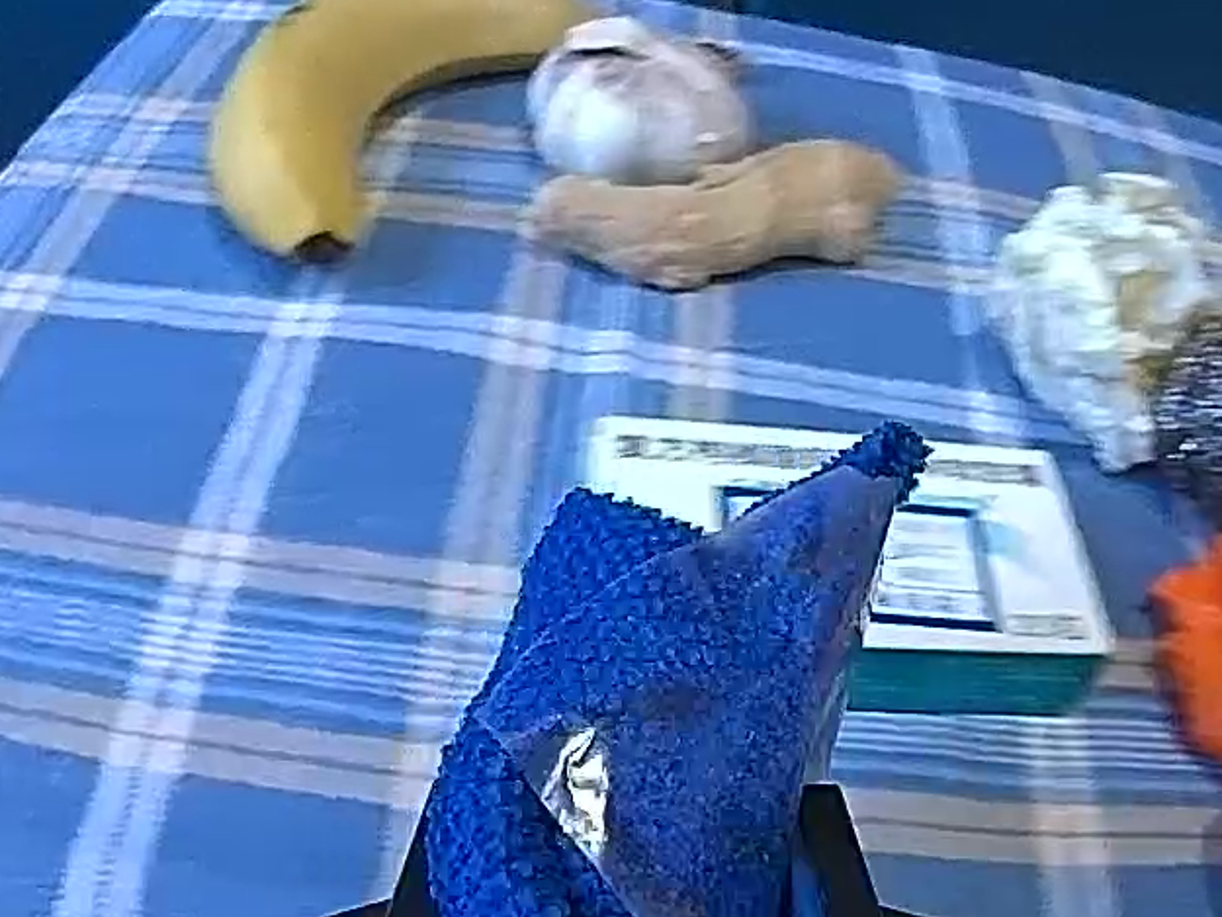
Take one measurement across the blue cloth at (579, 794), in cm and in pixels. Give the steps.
Actual size: about 3.2 cm
Endpoints: (441, 767), (792, 836)
Size in the image = sqrt((792 - 441)^2 + (836 - 767)^2) = 358 px
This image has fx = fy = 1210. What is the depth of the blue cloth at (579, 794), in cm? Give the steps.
Distance = focal length * actual size / size in the image = 1210 * 3.2 / 358 = 10.8 cm
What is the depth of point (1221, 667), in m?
0.205
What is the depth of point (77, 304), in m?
0.248
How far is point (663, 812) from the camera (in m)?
0.101
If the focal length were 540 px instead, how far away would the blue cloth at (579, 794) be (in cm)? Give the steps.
Distance = focal length * actual size / size in the image = 540 * 3.2 / 358 = 4.8 cm
